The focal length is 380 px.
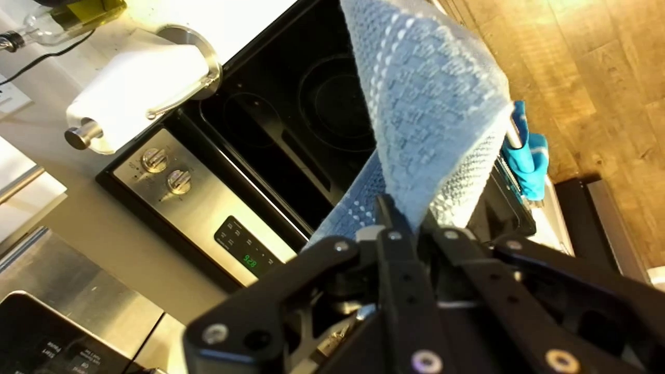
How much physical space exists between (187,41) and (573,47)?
4.168 ft

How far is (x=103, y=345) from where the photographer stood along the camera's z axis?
38.8cm

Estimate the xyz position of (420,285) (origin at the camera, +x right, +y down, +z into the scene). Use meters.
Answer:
(0.022, 0.025, 0.097)

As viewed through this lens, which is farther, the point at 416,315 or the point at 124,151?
the point at 124,151

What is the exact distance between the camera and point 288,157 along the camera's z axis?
0.970 m

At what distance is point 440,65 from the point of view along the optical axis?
14.8 centimetres

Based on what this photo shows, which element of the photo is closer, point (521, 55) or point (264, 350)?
point (264, 350)

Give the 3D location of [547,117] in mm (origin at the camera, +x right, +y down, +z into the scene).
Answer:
(830, -276, 1493)

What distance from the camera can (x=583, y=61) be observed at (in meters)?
1.347

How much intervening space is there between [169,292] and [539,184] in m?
0.863

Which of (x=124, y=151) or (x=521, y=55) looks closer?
(x=124, y=151)

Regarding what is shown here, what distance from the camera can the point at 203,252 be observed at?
832 millimetres

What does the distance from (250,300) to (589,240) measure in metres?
1.570

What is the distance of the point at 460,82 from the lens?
0.146 meters

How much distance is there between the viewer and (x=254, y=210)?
93.3cm

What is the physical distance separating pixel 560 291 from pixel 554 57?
153.6 cm

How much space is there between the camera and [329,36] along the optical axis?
75.1cm

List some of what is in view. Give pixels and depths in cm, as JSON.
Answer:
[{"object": "paper towel roll", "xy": [141, 88], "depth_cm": 70.9}]
